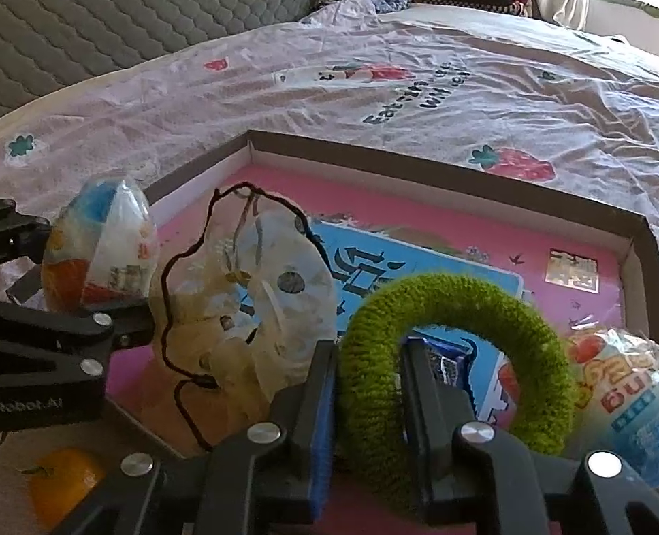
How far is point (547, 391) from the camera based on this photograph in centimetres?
10.0

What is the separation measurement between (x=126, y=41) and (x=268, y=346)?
83.1 cm

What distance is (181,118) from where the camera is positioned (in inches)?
16.17

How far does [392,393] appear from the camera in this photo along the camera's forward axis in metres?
0.100

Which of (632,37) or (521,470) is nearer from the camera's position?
(521,470)

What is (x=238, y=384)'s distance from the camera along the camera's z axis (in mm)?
139

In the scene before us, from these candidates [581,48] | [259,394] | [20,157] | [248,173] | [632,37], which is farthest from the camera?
[632,37]

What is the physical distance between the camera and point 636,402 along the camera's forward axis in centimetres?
9.3

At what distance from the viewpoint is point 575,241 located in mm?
229

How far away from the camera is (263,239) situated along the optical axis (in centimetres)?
15.1

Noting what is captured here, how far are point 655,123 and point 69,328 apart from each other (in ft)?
2.038

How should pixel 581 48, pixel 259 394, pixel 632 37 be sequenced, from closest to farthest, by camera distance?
pixel 259 394 → pixel 581 48 → pixel 632 37

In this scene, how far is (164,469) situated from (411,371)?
6.2 centimetres

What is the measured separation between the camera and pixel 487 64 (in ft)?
1.780

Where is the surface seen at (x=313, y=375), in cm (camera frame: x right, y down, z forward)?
(-0.4, 2.7, 10.1)

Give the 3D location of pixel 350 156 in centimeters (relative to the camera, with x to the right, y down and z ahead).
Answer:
(1.4, -7.9, 29.3)

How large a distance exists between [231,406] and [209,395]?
1.0 centimetres

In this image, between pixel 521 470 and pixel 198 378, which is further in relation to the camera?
pixel 198 378

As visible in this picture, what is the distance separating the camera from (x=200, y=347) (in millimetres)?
147

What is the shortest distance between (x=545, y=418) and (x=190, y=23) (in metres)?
1.006

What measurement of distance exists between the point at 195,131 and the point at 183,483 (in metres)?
0.371

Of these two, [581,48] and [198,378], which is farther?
[581,48]

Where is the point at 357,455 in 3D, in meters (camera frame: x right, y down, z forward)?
(0.006, 0.047, 0.097)
